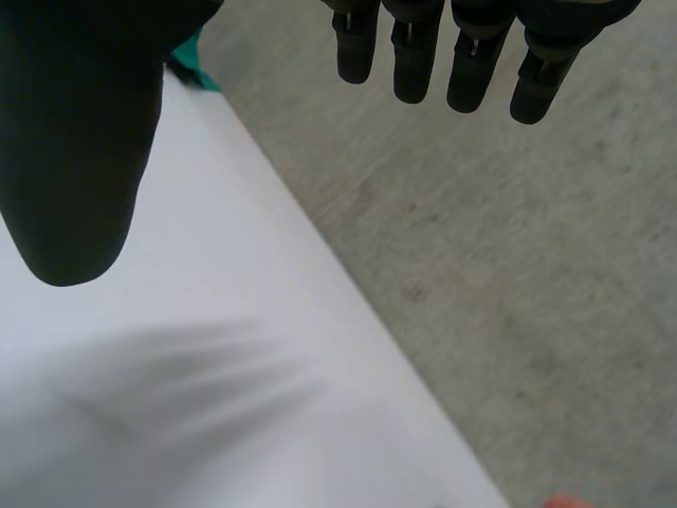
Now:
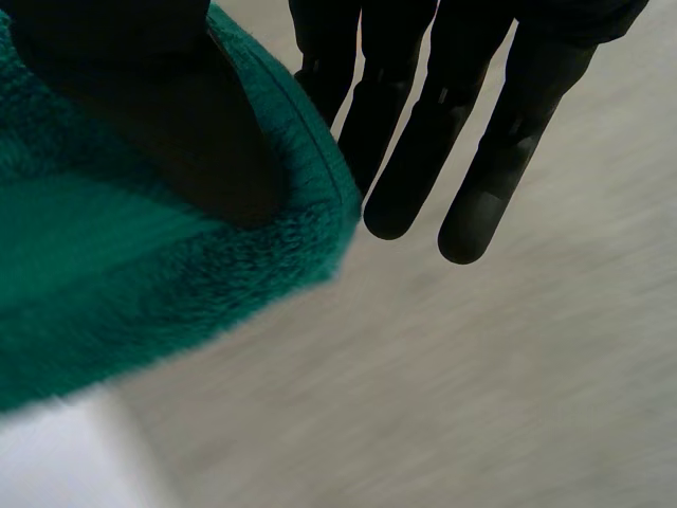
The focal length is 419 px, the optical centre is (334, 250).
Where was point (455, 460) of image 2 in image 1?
[647, 282]
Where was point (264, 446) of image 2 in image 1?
[479, 272]
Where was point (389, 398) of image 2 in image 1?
[584, 235]
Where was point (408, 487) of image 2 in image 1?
[602, 302]
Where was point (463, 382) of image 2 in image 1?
[658, 219]
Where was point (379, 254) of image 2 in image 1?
[573, 118]
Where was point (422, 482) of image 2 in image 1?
[615, 298]
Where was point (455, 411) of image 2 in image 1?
[648, 243]
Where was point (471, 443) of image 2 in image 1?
[664, 269]
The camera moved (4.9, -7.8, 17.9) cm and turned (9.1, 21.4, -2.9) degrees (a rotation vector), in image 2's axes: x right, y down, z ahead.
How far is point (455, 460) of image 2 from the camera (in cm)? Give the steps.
Same point in image 1: (647, 282)
Lens distortion: small
Corrected for the turn = (647, 282) rotated by (-9.1, -21.4, 2.9) degrees = (450, 350)
Shift in y = 350 − 460 = -110 px
Pixels from centre = 350 − 250 = 100 px
Depth = (focal length × move down − pixels from centre × move ahead) / shift = (419 × (-7.8) − 100 × 17.9) / (-110) = (-3268.2 − 1790) / (-110) = -5058.2 / (-110) = 46.0 cm
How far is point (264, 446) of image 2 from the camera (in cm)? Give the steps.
Same point in image 1: (479, 272)
Lens distortion: small
Corrected for the turn = (479, 272) rotated by (-9.1, -21.4, 2.9) degrees = (315, 341)
Shift in y = 341 − 446 = -105 px
Pixels from centre = 341 − 250 = 91 px
Depth = (focal length × move down − pixels from centre × move ahead) / shift = (419 × (-7.8) − 91 × 17.9) / (-105) = (-3268.2 − 1628.9) / (-105) = -4897.1 / (-105) = 46.6 cm
